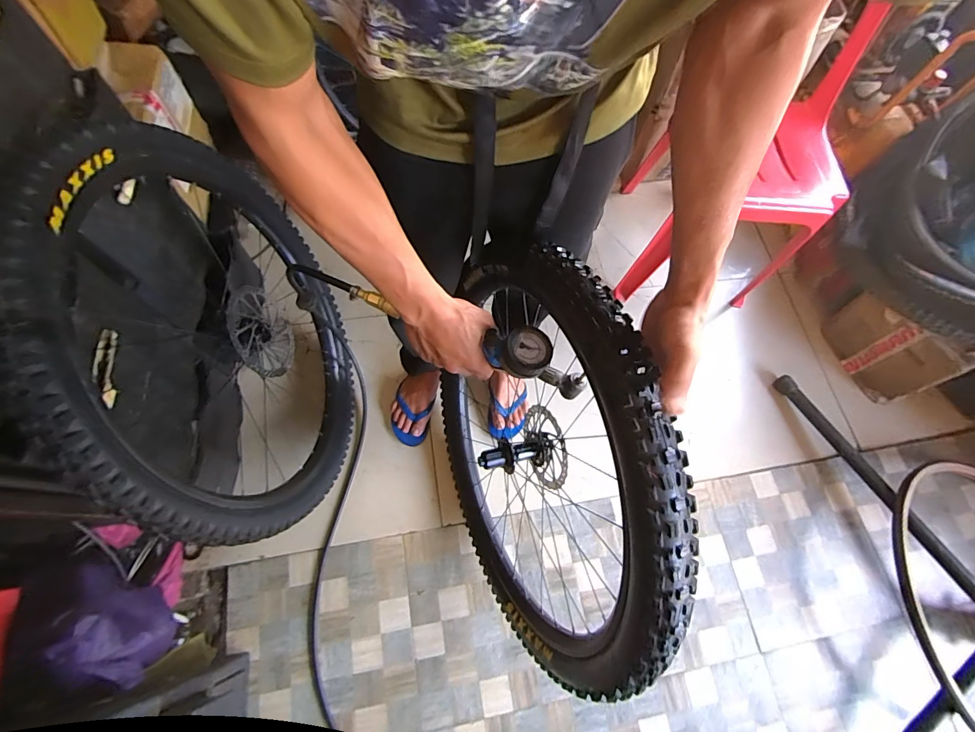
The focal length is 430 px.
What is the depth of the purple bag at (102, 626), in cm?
74.9
